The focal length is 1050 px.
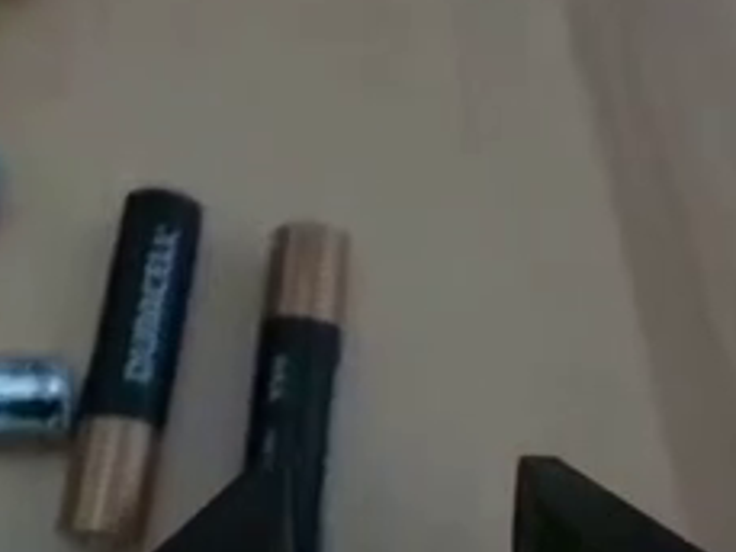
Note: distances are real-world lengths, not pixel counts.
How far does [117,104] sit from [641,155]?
0.074 meters

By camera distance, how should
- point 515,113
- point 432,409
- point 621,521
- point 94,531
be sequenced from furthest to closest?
1. point 515,113
2. point 432,409
3. point 94,531
4. point 621,521

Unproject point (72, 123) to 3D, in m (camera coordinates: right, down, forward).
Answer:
(-0.039, -0.020, 0.137)

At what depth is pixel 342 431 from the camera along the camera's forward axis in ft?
0.420

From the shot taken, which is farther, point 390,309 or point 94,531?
point 390,309

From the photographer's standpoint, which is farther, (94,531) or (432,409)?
(432,409)

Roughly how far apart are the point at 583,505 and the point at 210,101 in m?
0.078

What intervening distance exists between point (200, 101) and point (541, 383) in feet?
0.193

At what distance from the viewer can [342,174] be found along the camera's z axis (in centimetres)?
14.2

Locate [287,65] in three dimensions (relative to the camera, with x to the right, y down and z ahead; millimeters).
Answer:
(-12, -29, 148)

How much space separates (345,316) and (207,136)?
0.031m

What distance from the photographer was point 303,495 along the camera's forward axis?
0.383 feet

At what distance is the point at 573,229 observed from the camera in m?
0.146

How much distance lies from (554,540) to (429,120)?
7.6cm

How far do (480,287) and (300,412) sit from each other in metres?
0.033

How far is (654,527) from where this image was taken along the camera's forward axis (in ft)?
0.288

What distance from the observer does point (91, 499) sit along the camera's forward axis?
11.2 cm

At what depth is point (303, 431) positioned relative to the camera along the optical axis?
119 millimetres

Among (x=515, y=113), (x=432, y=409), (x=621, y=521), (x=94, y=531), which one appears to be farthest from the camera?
(x=515, y=113)

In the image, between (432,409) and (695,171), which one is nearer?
(432,409)

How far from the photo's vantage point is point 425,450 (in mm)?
129

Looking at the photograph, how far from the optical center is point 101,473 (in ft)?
0.371

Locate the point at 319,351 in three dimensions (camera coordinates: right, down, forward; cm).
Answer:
(-0.6, 0.9, 12.3)
